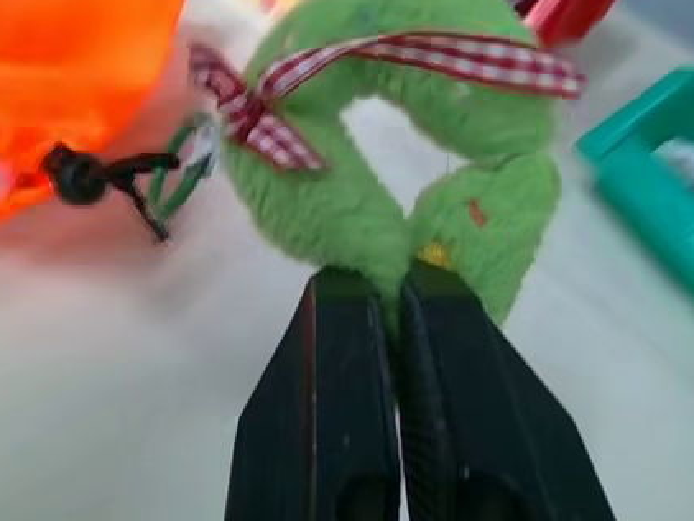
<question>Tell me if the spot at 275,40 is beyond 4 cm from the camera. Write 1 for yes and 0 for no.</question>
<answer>1</answer>
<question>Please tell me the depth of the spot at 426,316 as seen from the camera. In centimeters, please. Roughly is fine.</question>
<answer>roughly 8 cm</answer>
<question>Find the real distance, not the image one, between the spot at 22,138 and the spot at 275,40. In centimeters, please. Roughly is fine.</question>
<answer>roughly 16 cm</answer>
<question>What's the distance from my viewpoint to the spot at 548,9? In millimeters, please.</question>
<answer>roughly 389 mm</answer>
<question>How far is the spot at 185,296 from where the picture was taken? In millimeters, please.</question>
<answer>roughly 245 mm</answer>
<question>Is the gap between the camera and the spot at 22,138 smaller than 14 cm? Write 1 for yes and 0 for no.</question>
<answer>0</answer>
